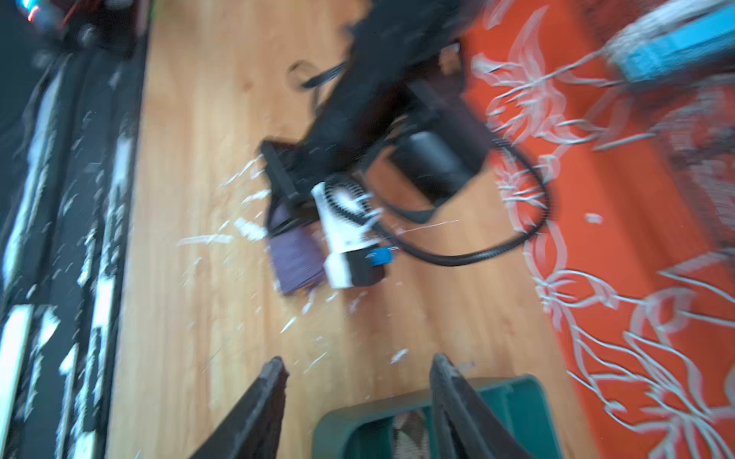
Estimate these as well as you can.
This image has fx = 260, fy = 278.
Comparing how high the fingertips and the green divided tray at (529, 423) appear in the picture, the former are higher.
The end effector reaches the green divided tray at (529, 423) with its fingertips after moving 22.3 centimeters to the right, 28.1 centimeters down and 12.5 centimeters forward.
